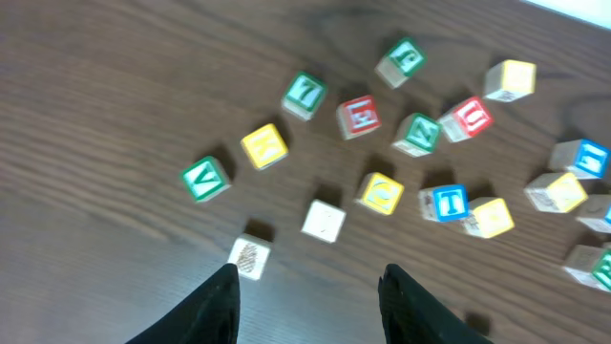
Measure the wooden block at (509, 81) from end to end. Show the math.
Physical size ≈ 4.1 cm
Edge pixels: (508, 102), (511, 60)
Size in the image = √((511 − 508)² + (102 − 60)²) = 42 px
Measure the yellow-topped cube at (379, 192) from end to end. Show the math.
Physical size ≈ 3.5 cm
Edge pixels: (363, 184), (398, 202)
Size in the image = √((398 − 363)² + (202 − 184)²) = 39 px
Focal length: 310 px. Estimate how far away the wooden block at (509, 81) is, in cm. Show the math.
Depth = focal length × physical size / size in the image = 310 × 4.1 / 42 = 30.3 cm
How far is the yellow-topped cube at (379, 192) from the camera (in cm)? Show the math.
Depth = focal length × physical size / size in the image = 310 × 3.5 / 39 = 27.8 cm
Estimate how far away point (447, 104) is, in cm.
32.2
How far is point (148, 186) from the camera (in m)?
0.295
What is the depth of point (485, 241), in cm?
31.6
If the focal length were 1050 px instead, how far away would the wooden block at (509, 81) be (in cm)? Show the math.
Depth = focal length × physical size / size in the image = 1050 × 4.1 / 42 = 102.5 cm
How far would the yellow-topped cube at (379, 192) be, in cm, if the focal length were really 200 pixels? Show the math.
Depth = focal length × physical size / size in the image = 200 × 3.5 / 39 = 17.9 cm
